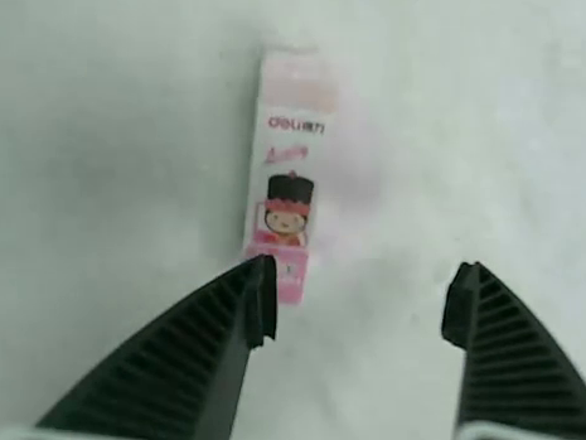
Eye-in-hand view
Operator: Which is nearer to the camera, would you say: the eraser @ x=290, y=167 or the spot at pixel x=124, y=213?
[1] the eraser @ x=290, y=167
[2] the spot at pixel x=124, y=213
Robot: [1] the eraser @ x=290, y=167
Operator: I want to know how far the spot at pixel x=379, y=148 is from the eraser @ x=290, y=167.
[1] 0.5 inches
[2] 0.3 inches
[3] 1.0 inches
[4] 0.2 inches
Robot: [3] 1.0 inches
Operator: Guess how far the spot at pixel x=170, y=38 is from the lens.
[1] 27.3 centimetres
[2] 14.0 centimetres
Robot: [2] 14.0 centimetres
